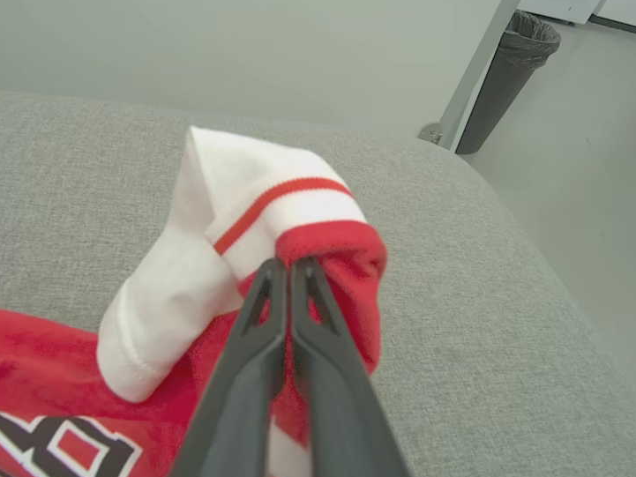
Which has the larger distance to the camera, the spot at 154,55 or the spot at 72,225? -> the spot at 154,55
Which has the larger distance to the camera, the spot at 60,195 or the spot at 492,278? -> the spot at 492,278
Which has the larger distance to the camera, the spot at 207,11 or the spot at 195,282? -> the spot at 207,11
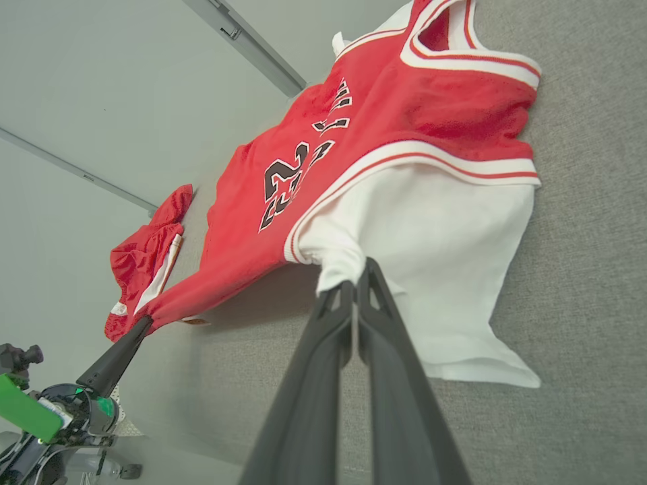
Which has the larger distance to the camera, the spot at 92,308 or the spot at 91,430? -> the spot at 92,308
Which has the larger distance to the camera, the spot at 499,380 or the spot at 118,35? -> the spot at 118,35
